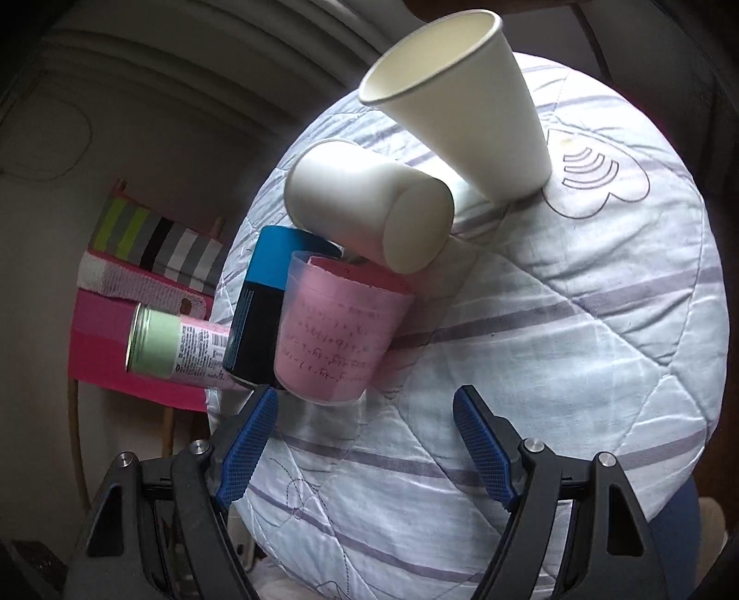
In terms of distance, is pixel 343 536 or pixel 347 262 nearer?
pixel 343 536

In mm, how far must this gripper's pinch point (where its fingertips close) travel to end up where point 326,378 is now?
21

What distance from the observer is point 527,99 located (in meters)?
0.075

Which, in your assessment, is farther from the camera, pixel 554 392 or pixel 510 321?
pixel 510 321

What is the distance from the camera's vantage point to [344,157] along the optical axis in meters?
0.137

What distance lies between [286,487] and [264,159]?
4.728 ft

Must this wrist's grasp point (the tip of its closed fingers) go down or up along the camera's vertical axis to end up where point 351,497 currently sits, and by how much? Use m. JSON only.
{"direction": "down", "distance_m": 0.072}

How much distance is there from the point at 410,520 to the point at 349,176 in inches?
6.97

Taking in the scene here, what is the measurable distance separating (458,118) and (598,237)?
0.078m

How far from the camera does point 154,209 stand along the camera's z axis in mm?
774

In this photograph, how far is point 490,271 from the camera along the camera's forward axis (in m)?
0.127

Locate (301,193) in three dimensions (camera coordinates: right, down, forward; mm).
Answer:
(-36, -71, 150)

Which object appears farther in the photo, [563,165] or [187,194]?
[187,194]

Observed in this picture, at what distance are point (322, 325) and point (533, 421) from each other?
100mm

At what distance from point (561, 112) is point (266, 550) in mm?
408

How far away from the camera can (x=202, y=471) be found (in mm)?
64

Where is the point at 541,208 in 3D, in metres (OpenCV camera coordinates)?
(0.086, -0.053, 0.112)

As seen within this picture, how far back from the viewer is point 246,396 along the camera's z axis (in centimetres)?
26.0

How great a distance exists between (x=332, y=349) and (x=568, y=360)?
0.102 meters

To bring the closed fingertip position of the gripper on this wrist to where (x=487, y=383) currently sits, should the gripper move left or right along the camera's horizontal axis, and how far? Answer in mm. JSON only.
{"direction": "right", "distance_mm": 53}

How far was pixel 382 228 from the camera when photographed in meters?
0.118

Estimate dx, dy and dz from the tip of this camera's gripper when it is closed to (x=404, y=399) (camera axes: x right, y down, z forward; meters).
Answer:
(0.020, 0.006, 0.014)

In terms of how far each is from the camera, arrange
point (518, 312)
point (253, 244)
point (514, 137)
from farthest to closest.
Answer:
point (253, 244) > point (518, 312) > point (514, 137)

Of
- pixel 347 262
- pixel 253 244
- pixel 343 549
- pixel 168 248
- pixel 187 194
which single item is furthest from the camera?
pixel 187 194

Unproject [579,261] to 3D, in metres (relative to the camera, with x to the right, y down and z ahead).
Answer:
(0.093, -0.023, 0.095)

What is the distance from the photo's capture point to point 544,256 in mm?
108

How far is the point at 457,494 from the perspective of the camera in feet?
0.353
